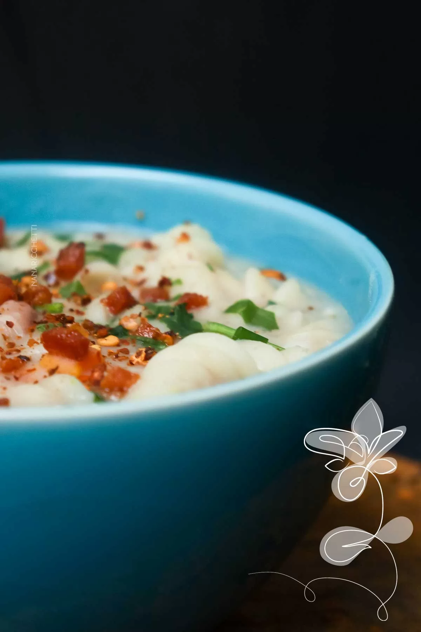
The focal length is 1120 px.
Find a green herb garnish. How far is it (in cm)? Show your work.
Pixel: (237, 333)
Edge pixels: (204, 324), (283, 347)
Apparent size = sqrt((283 - 204)^2 + (347 - 324)^2) = 82 px
True size: about 1.7 cm
Distance = focal length * true size / apparent size = 1120 * 1.7 / 82 = 23.2 cm
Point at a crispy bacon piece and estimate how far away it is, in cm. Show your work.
Pixel: (72, 364)
Edge pixels: (40, 364), (101, 362)
Apparent size = sqrt((101 - 40)^2 + (364 - 362)^2) = 61 px
True size: about 1.2 cm
Distance = focal length * true size / apparent size = 1120 * 1.2 / 61 = 22.0 cm
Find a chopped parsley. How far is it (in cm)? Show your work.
Pixel: (254, 314)
Edge pixels: (229, 305), (278, 327)
Apparent size = sqrt((278 - 229)^2 + (327 - 305)^2) = 54 px
True size: about 1.2 cm
Distance = focal length * true size / apparent size = 1120 * 1.2 / 54 = 24.9 cm
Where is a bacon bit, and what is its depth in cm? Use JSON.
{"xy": [66, 342], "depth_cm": 21.5}
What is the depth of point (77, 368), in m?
0.21
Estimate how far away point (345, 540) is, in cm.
22.5
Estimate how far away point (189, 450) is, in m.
0.18
